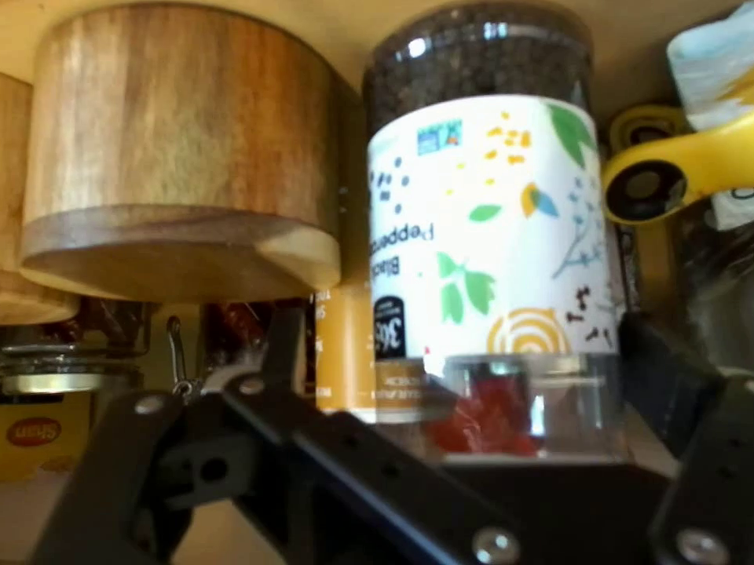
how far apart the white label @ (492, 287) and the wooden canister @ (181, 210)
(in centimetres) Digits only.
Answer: 7.7
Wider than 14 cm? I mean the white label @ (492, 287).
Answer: no
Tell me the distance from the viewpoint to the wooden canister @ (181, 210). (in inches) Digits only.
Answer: 5.5
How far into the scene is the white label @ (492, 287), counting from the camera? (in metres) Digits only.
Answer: 0.138
